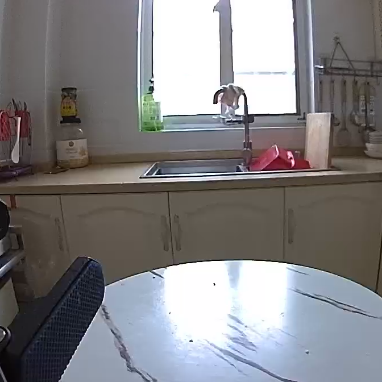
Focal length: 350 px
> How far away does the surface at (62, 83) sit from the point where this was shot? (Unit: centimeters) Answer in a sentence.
The z-distance from the camera to the surface at (62, 83) is 158.4 centimeters.
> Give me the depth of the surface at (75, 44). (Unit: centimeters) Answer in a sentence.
Along the camera's viewing axis, the surface at (75, 44) is 155.7 centimeters out.
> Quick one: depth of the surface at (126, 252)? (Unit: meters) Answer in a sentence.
The surface at (126, 252) has a depth from the camera of 1.212 meters.
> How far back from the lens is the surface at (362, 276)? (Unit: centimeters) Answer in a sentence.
Along the camera's viewing axis, the surface at (362, 276) is 123.3 centimeters out.
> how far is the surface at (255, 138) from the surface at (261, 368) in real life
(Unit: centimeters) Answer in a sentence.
A straight line from the surface at (261, 368) to the surface at (255, 138) would be 132.8 centimeters long.
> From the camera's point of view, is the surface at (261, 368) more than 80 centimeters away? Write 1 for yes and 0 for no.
0
